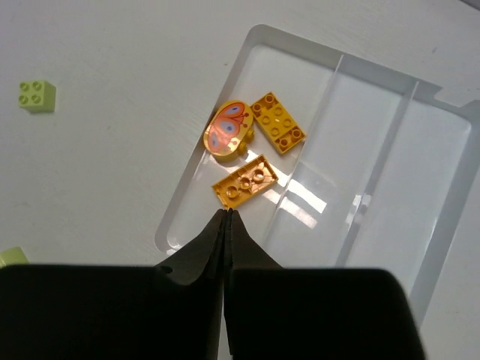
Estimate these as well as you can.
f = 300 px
Question: Suppose a calibration error shifted a marker from the translucent orange lego @ [256, 175] to the square green lego @ [37, 93]. In which direction is the shift, right or left?
Answer: Left.

Question: If you widened the canvas to add room next to the translucent orange lego @ [256, 175] on the side away from the square green lego @ [37, 93], which edge would you extend, left or right?
Answer: Right.

